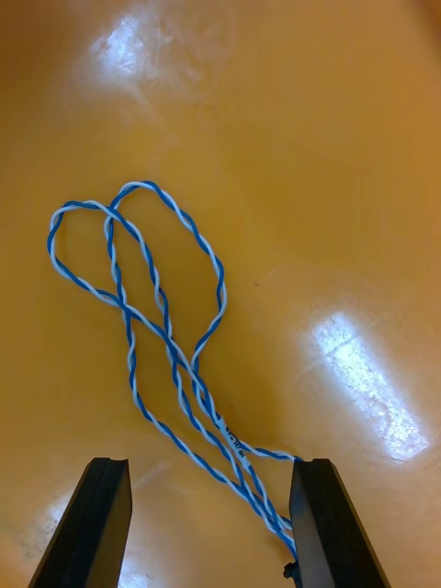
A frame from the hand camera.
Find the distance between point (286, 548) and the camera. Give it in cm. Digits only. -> 12.8
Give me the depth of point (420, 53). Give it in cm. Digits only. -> 10.2
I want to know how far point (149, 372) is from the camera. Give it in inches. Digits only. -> 4.6
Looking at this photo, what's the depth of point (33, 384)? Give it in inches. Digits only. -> 4.6
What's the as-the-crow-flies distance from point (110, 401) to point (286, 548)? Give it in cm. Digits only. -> 8.2
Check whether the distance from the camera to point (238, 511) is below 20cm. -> yep
